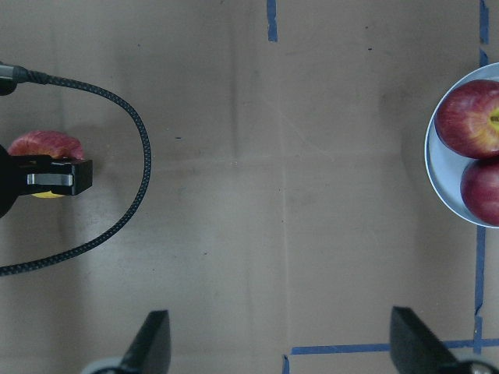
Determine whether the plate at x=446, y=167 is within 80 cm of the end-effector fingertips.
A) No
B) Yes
B)
